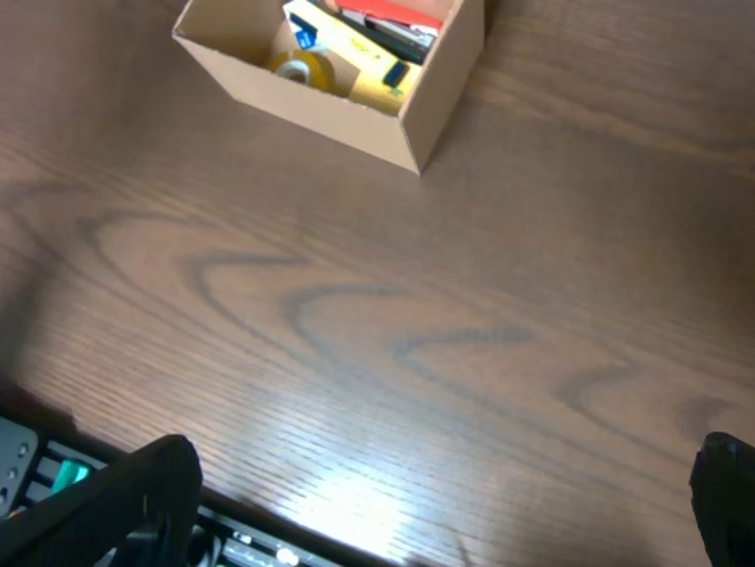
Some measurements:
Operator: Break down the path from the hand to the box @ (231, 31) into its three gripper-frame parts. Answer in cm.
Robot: 17.0 left, then 8.5 up, then 39.0 forward
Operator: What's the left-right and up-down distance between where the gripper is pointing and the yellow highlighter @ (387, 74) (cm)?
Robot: 4.5 left, then 5.2 up
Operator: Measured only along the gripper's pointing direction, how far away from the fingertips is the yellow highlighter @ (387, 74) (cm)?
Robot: 39.3
